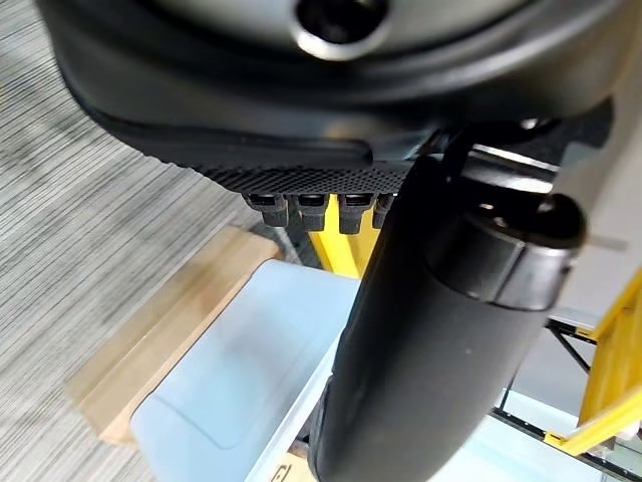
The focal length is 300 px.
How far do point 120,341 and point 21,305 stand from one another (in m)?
0.18

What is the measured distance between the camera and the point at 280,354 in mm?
540

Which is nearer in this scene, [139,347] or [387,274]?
[387,274]

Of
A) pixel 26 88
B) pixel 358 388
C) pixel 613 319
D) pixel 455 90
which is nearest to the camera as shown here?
pixel 455 90

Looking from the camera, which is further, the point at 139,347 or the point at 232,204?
the point at 232,204

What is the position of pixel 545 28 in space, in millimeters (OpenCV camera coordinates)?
(26, -28, 38)

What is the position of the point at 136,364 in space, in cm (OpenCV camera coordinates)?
(-39.7, 22.1, 60.8)

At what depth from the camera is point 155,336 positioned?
25.08 inches

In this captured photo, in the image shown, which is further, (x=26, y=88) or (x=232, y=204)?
(x=232, y=204)

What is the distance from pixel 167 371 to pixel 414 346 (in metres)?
0.67

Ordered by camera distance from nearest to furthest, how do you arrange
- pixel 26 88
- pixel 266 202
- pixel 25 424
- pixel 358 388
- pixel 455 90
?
pixel 455 90
pixel 358 388
pixel 266 202
pixel 26 88
pixel 25 424

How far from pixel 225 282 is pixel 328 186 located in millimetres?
641

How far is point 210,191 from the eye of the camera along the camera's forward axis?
74.6 cm

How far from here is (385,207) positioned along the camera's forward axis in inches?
6.23

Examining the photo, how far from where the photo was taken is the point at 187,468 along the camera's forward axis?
46.8 centimetres

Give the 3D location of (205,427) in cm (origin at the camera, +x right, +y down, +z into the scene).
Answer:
(-21.5, 28.6, 50.1)

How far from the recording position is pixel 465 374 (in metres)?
0.06

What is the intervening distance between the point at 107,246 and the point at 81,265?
55mm

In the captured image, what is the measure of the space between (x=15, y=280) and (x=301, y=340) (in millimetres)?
498

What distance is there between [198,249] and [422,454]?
2.571 ft

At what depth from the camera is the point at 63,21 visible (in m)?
0.04

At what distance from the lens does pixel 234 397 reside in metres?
0.52

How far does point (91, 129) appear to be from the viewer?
21.15 inches
